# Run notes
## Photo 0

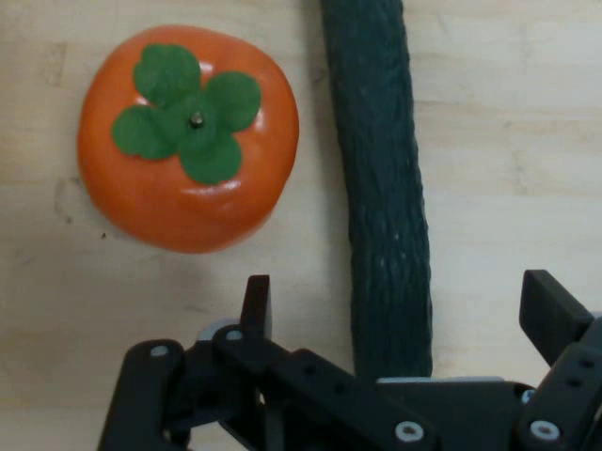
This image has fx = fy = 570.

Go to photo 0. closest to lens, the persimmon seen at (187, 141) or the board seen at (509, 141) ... the persimmon
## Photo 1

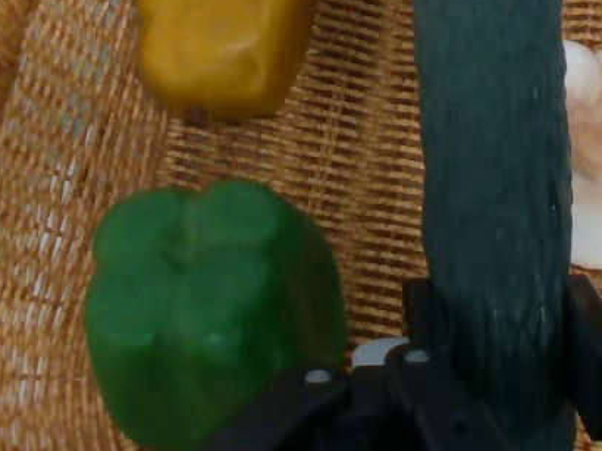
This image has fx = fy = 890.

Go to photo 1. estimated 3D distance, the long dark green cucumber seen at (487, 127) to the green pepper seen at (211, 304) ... 8.8 centimetres
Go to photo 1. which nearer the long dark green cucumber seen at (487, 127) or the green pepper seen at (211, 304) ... the long dark green cucumber
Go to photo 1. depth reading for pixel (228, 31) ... 28.6 centimetres
